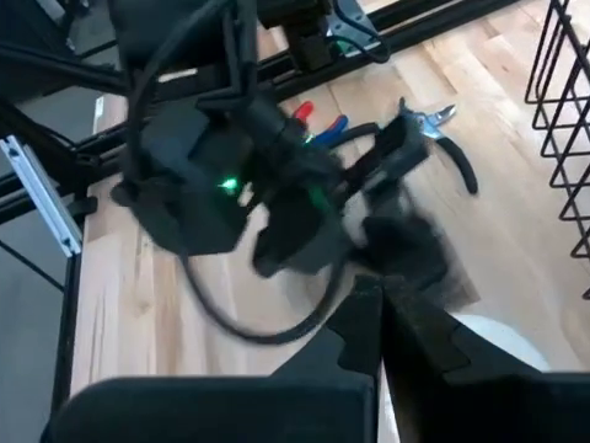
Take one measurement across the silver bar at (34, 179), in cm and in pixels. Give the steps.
Actual span ≈ 15.2 cm
Edges: (9, 137), (79, 252)
Span in the image = √((79 - 9)² + (252 - 137)²) = 135 px
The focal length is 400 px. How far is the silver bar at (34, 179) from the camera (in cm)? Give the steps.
Distance = focal length × actual span / span in the image = 400 × 15.2 / 135 = 45.0 cm
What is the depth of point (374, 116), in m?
0.475
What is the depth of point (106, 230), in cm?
49.4
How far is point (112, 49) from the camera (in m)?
2.378
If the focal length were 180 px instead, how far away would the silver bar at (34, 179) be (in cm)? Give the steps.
Distance = focal length × actual span / span in the image = 180 × 15.2 / 135 = 20.3 cm
